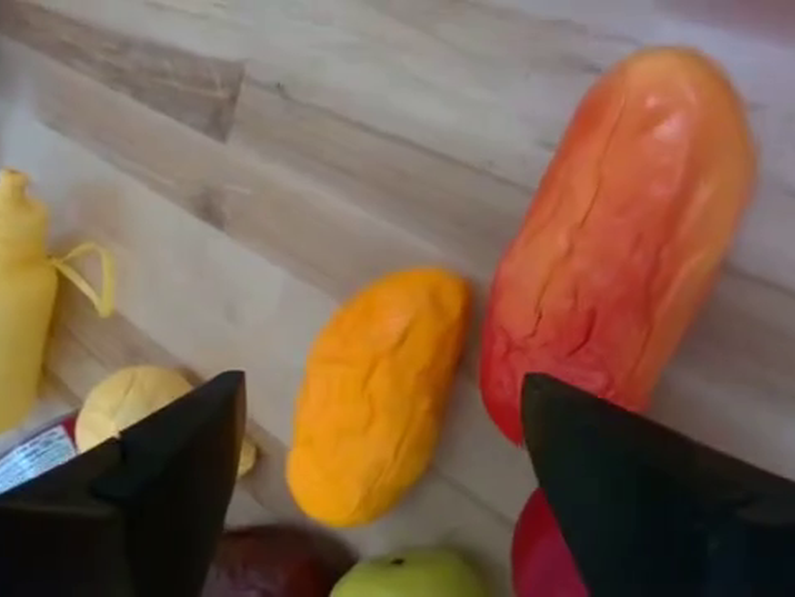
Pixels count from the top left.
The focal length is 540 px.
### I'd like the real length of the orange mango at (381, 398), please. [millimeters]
approx. 104 mm

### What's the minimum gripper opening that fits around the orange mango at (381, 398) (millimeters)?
approx. 53 mm

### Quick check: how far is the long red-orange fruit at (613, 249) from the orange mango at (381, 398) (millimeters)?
approx. 91 mm

